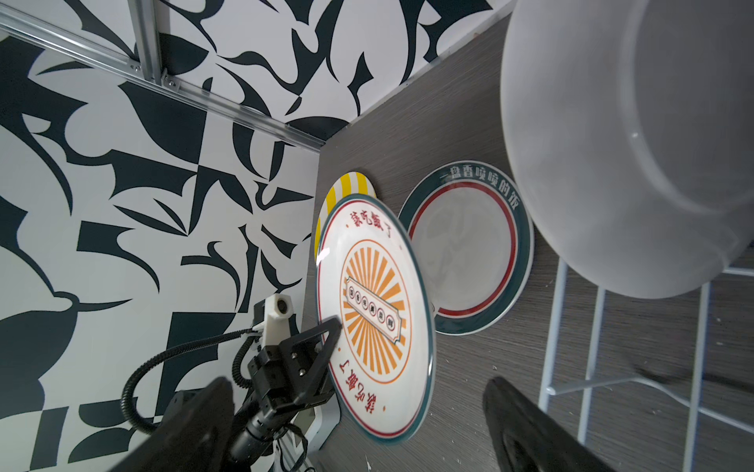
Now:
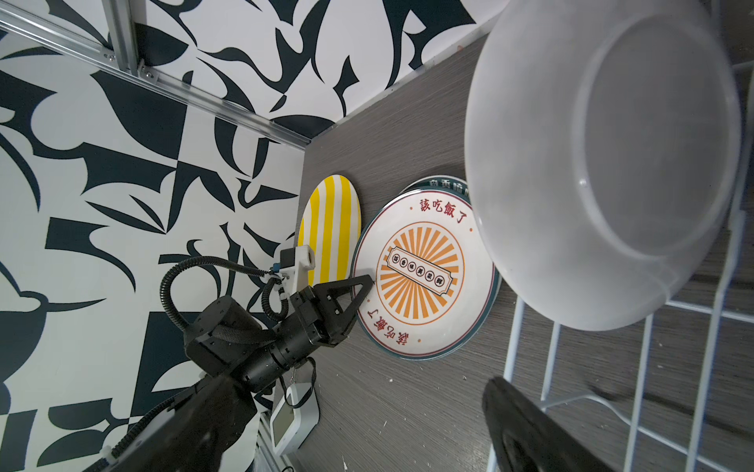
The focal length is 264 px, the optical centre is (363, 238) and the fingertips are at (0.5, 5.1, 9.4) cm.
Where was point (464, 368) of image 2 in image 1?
[493, 358]
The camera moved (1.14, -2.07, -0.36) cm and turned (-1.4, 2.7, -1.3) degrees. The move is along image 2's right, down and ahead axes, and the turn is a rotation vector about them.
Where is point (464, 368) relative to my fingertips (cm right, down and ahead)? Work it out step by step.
Match in image 1: (493, 358)
Lens distortion: small
With the camera's turn undone = (493, 358) rotated by (1.4, -2.7, 1.3) degrees = (474, 351)
Parallax in y = 351 - 368 = -17 px
Pixels from centre = 351 - 238 = 113 px
Depth = (focal length × move down - pixels from centre × move ahead) / parallax = (264 × (-2.07) - 113 × (-0.36)) / (-17) = (-546.48 - (-40.68)) / (-17) = -505.8 / (-17) = 29.8 cm
Right of the camera ≈ 11.4 cm
Down from the camera ≈ 13.7 cm
From the fingertips = (right, down, depth) - fingertips = (11.4, 13.7, 29.8) - (0.5, 5.1, 9.4) = (10.9, 8.6, 20.4) cm
Would closing now pinch that exact spot? no
